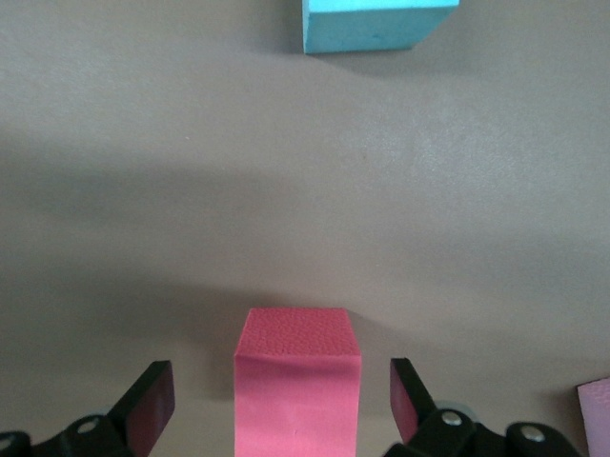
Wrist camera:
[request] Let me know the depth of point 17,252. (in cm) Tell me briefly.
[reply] Maybe 21.5 centimeters.
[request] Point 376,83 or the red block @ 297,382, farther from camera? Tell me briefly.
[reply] Point 376,83 is the more distant one.
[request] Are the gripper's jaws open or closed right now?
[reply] open
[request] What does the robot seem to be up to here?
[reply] picking up a block
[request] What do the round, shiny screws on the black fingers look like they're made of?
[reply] metal
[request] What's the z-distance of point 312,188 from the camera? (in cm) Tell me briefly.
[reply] 21.4 centimeters from the camera.
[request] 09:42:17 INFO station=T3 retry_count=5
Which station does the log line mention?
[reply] The log line mentions station T3.
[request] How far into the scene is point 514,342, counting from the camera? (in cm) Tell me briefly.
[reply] 23.4 centimeters.
